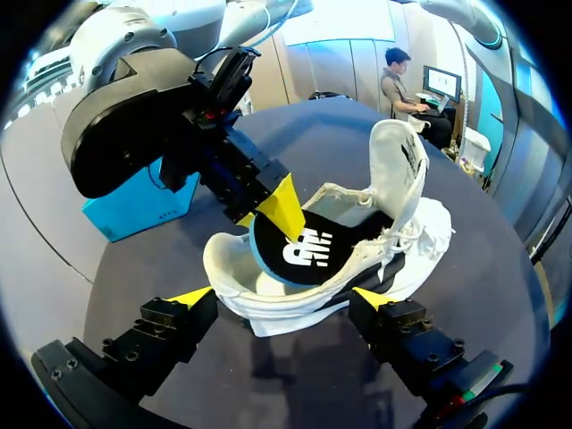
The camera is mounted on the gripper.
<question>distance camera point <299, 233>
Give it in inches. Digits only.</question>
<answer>5.1</answer>
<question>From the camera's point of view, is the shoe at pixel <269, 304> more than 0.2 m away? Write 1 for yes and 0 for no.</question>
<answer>0</answer>
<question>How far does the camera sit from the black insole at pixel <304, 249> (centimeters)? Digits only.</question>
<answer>13.5</answer>
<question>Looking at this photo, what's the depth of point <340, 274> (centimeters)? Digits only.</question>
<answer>11.8</answer>
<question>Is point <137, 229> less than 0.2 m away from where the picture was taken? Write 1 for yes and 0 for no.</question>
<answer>0</answer>
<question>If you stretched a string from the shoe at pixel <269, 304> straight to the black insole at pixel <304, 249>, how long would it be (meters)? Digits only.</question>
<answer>0.049</answer>
